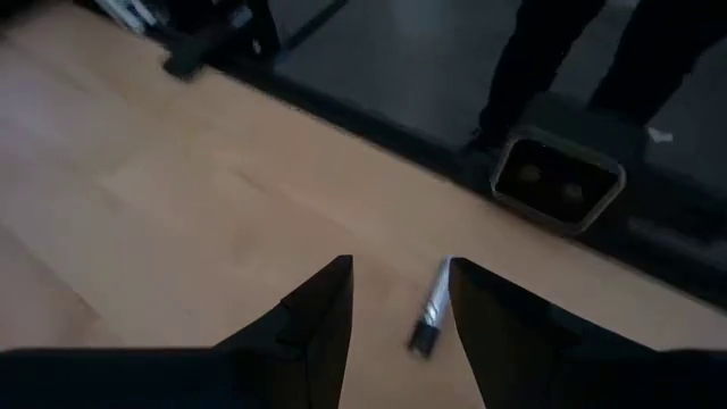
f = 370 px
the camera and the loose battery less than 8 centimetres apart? no
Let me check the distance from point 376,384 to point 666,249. 14.1 centimetres
